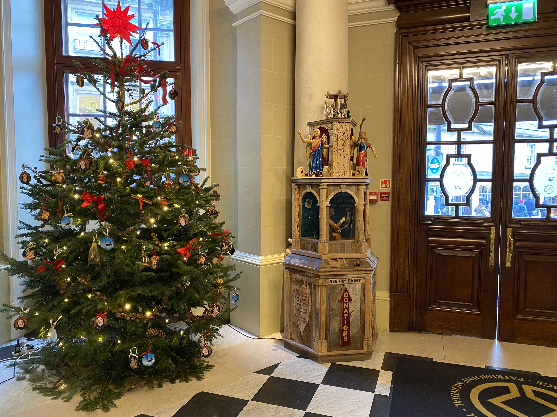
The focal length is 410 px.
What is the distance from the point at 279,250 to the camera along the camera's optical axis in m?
3.78

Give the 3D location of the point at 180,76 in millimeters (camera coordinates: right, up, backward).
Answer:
(-972, 1307, -4098)

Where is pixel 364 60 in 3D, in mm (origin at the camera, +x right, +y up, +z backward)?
(783, 1360, -3787)

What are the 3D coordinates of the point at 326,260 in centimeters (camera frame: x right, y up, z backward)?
(37, -40, -313)

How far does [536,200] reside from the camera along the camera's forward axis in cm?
349

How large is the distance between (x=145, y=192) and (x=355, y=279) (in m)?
1.64

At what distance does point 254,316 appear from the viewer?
3.70m

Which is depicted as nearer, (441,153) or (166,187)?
(166,187)

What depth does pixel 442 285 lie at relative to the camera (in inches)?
148

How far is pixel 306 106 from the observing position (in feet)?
11.5

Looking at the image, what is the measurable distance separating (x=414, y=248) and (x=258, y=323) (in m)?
1.57

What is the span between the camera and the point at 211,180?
414 cm

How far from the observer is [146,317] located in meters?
2.62

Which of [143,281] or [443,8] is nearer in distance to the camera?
[143,281]

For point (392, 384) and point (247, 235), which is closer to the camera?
point (392, 384)

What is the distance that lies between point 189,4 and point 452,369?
13.0 feet

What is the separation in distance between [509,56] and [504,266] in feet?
5.86

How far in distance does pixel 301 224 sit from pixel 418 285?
1.32 metres

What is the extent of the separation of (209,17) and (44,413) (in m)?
3.55

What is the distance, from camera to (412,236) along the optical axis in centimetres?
378

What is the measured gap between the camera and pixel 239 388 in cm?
277
